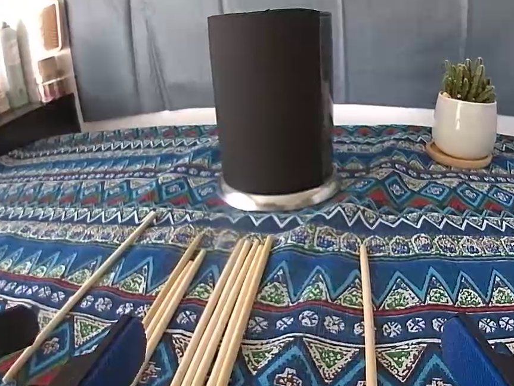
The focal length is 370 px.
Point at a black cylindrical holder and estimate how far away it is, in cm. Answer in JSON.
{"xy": [272, 61], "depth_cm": 26.0}
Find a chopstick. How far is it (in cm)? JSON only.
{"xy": [73, 301], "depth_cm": 21.1}
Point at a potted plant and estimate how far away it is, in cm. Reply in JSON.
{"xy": [464, 118], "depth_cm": 35.7}
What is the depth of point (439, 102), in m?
0.377
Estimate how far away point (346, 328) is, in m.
0.193
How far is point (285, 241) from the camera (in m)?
0.264
